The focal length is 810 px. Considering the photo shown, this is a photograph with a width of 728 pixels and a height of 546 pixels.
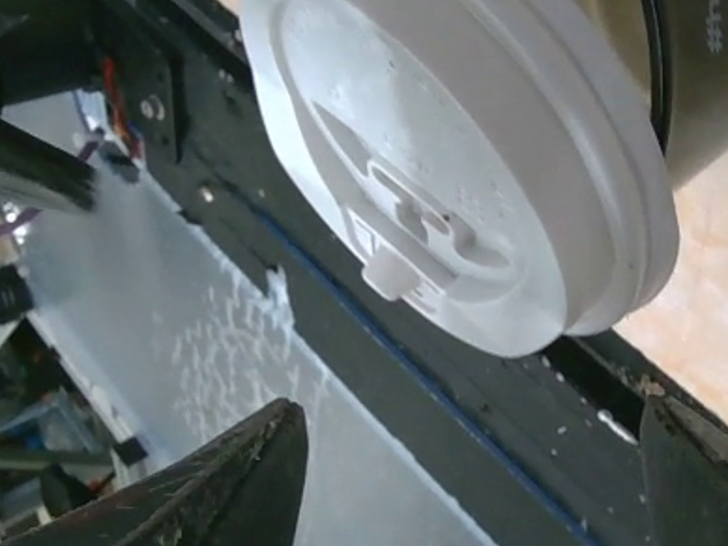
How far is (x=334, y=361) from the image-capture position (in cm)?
42.0

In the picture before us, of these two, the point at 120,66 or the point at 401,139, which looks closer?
the point at 401,139

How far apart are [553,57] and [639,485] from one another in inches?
8.43

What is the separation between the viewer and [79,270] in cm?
74.4

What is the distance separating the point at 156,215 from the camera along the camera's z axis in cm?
54.5

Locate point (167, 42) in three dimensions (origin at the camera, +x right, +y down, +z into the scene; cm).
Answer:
(-9.7, -11.7, 43.6)

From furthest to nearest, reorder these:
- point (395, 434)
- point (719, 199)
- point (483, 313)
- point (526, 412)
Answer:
1. point (395, 434)
2. point (526, 412)
3. point (719, 199)
4. point (483, 313)

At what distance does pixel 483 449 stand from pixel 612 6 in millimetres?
259

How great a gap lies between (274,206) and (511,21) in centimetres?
31.9

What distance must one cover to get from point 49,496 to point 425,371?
345.3cm

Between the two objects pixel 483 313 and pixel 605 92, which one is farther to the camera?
pixel 483 313

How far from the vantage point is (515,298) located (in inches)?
5.22

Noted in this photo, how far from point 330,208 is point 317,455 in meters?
0.34

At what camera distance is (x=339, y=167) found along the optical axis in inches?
6.42

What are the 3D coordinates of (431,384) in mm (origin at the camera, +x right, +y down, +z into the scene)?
(31, 50, 359)

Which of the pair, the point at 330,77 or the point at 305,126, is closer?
the point at 330,77

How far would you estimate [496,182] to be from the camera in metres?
0.11

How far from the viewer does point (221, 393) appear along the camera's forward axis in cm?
58.3

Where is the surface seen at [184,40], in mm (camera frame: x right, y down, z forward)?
(-87, -116, 426)

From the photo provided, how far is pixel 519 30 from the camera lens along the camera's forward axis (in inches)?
3.97

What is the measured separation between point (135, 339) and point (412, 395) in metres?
0.39

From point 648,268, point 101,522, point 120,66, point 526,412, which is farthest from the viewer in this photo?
point 120,66

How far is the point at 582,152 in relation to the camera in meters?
0.11
